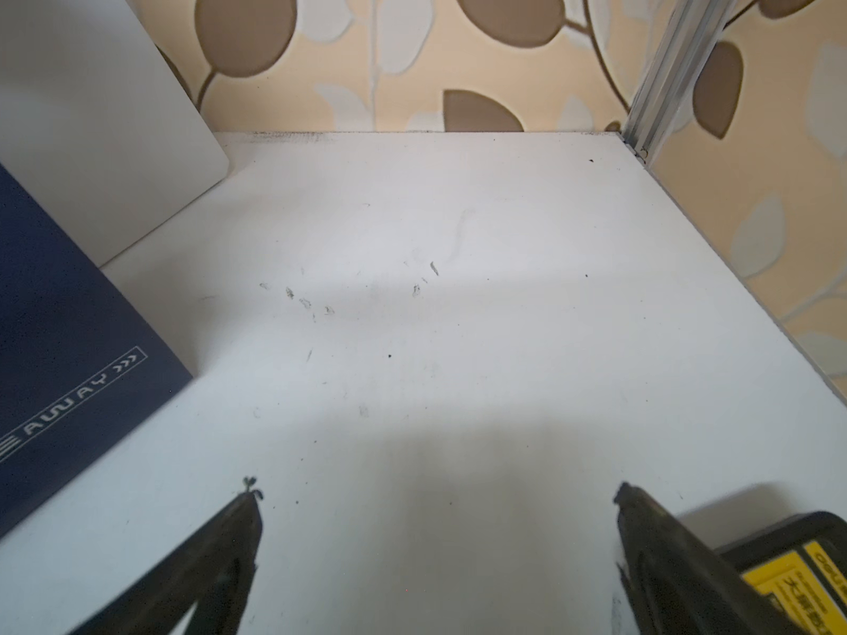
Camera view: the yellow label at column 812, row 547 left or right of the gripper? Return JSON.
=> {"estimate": "right"}
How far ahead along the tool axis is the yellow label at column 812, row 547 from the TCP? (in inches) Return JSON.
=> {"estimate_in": 0.9}
